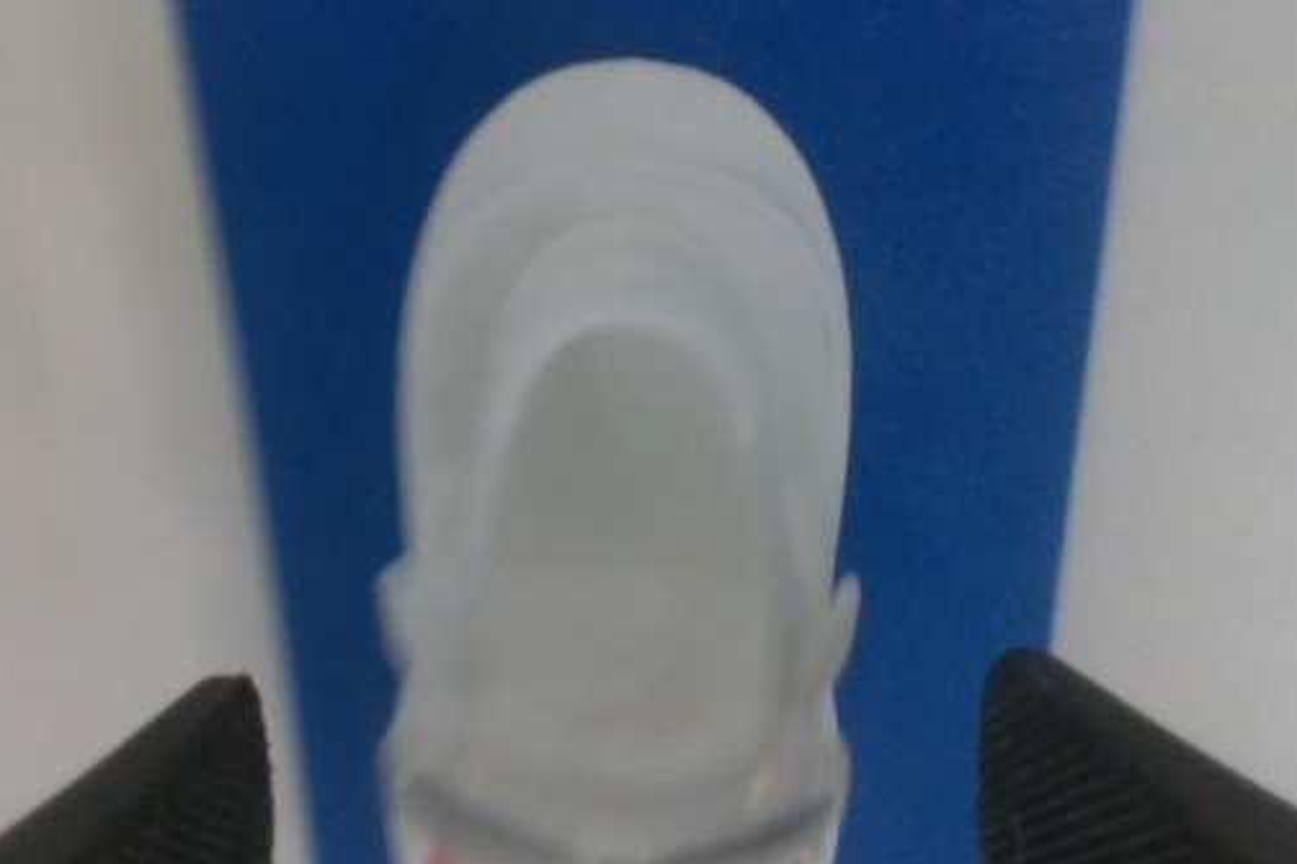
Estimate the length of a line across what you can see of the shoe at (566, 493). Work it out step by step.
Real size: about 6.4 cm
Edge pixels: (400, 493), (841, 493)
Size in pixels = 841 - 400 = 441 px
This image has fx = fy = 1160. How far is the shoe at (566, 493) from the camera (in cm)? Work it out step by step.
Distance from the camera = focal length * real size / size in pixels = 1160 * 6.4 / 441 = 16.8 cm
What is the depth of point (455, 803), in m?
0.178
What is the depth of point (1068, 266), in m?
0.154
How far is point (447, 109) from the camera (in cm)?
15.2
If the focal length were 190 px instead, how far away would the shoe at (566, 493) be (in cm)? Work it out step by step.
Distance from the camera = focal length * real size / size in pixels = 190 * 6.4 / 441 = 2.8 cm
